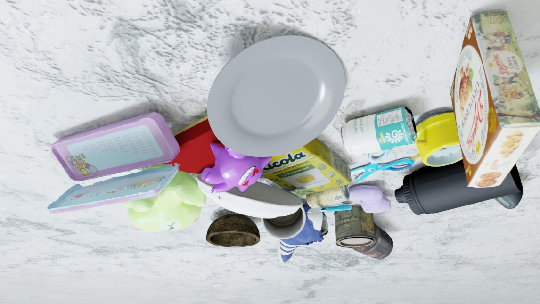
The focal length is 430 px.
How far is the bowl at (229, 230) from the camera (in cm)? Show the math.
Endpoints: (207, 232), (259, 232)
True span ≈ 11.9 cm
Span in pixels = 259 − 207 = 52 px
Depth = focal length × true span ÷ span in pixels = 430 × 11.9 ÷ 52 = 98.4 cm
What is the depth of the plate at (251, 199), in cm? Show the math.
Endpoints: (200, 189), (302, 205)
True span ≈ 17.4 cm
Span in pixels = √((302 − 200)² + (205 − 189)²) = 103 px
Depth = focal length × true span ÷ span in pixels = 430 × 17.4 ÷ 103 = 72.6 cm
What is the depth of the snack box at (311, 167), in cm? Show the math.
Endpoints: (262, 177), (340, 157)
True span ≈ 13.6 cm
Span in pixels = √((340 − 262)² + (177 − 157)²) = 81 px
Depth = focal length × true span ÷ span in pixels = 430 × 13.6 ÷ 81 = 72.2 cm
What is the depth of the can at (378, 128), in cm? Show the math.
Endpoints: (342, 141), (414, 122)
True span ≈ 10.8 cm
Span in pixels = √((414 − 342)² + (141 − 122)²) = 74 px
Depth = focal length × true span ÷ span in pixels = 430 × 10.8 ÷ 74 = 62.8 cm
